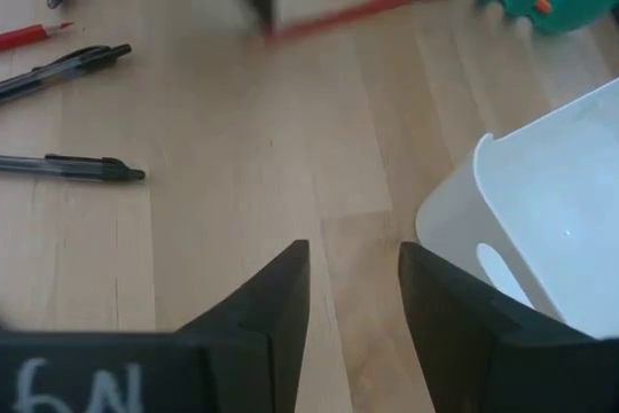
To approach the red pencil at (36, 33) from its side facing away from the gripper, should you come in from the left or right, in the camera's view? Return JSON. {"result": "left"}
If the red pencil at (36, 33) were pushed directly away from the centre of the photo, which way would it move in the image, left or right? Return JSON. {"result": "left"}
